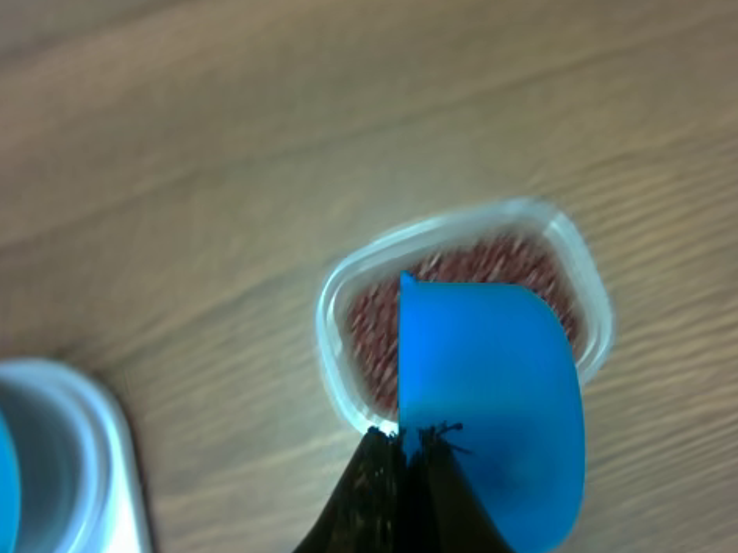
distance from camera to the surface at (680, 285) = 33.2 centimeters
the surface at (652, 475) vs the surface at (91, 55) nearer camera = the surface at (652, 475)
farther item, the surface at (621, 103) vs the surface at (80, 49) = the surface at (80, 49)
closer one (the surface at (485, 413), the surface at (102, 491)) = the surface at (485, 413)
